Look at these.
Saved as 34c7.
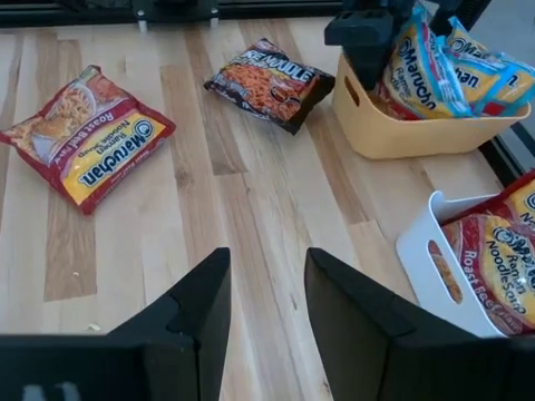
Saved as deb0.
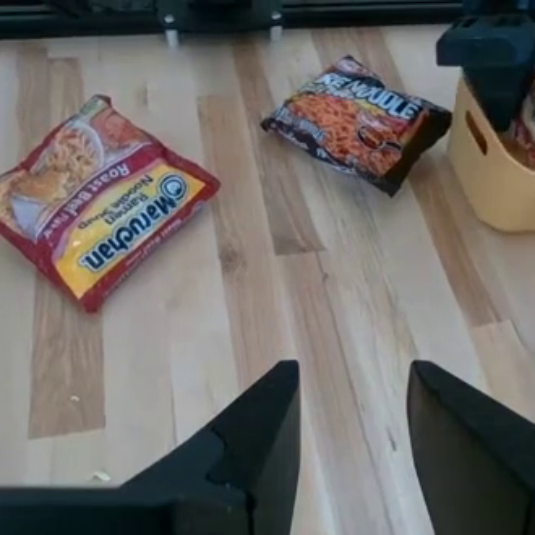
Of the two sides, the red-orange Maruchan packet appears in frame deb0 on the left.
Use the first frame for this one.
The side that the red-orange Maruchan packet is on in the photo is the left.
